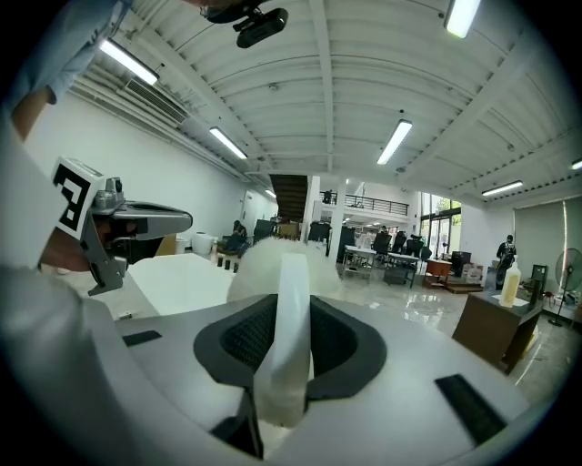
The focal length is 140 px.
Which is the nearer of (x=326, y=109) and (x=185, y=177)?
(x=326, y=109)

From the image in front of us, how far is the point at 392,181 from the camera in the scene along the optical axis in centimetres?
313.3

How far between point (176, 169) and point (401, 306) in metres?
5.610

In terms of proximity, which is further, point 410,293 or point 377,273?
point 377,273

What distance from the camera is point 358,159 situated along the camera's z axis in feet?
9.653

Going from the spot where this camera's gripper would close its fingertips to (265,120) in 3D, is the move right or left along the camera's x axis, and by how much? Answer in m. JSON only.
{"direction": "left", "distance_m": 0.497}

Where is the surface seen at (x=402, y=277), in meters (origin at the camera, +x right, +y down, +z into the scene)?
(2.879, 1.277, 2.982)

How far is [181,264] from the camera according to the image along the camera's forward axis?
41.20 inches

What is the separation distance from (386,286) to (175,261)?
387.2cm

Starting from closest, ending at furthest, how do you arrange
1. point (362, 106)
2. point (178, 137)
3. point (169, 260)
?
point (169, 260), point (362, 106), point (178, 137)

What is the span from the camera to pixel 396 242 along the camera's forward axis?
3471 mm

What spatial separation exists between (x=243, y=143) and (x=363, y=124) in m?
2.696

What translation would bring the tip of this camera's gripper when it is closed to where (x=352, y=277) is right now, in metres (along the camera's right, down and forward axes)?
(1.522, 1.187, 3.174)

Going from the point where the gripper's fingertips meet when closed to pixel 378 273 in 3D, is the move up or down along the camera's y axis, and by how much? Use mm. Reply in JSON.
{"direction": "down", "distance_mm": 1226}

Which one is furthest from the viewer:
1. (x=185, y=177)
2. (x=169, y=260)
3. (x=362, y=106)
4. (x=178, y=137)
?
(x=185, y=177)

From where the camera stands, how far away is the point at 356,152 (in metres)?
2.665

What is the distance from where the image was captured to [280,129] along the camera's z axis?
7.872 feet

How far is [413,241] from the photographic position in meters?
3.183

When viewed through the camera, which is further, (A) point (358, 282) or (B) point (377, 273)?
(B) point (377, 273)

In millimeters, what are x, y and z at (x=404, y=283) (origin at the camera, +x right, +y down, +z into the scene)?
(2930, 1447, 2933)

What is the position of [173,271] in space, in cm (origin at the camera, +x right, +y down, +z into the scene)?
(-95.8, 34.3, 87.4)

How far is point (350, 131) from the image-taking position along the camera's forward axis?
207.9 cm

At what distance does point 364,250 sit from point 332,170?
7.291ft

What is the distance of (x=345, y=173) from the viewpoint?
3.432 metres

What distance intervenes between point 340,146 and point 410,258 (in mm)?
3089

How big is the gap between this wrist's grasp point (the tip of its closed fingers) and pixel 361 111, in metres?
2.537

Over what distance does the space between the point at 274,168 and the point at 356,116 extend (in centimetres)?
276.1
